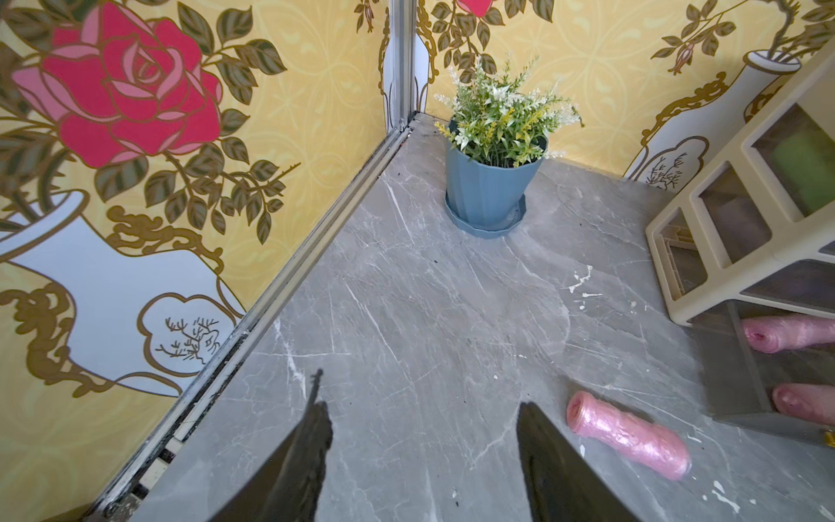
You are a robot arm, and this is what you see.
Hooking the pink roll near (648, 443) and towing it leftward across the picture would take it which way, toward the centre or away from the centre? toward the centre
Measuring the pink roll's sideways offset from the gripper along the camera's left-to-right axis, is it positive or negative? positive
